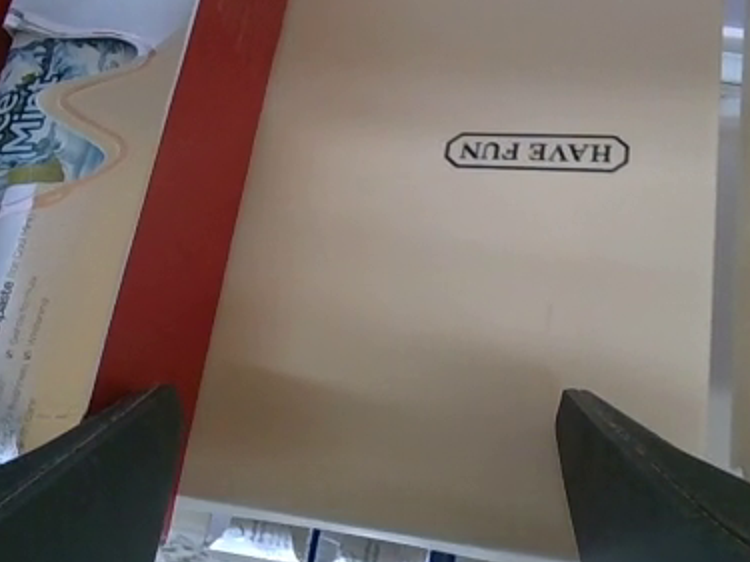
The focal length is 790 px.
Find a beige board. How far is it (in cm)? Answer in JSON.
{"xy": [417, 303], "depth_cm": 17.1}
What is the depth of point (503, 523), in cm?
15.0
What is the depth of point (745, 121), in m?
0.174
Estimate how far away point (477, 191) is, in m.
0.180
